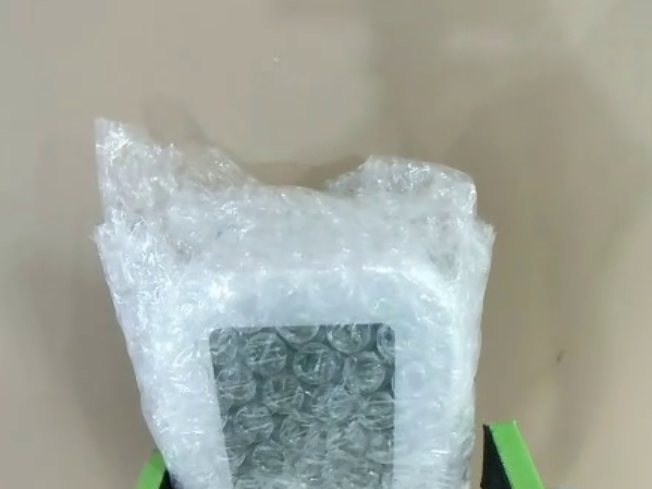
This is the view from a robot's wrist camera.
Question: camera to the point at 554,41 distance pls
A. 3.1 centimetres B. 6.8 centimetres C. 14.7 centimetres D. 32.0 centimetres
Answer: C. 14.7 centimetres

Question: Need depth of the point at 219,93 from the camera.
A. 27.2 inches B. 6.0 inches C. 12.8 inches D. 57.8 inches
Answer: B. 6.0 inches

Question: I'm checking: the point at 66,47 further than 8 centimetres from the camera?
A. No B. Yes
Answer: B. Yes

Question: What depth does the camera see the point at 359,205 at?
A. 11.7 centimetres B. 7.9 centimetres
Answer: A. 11.7 centimetres

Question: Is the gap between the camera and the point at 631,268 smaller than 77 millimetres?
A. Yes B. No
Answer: B. No

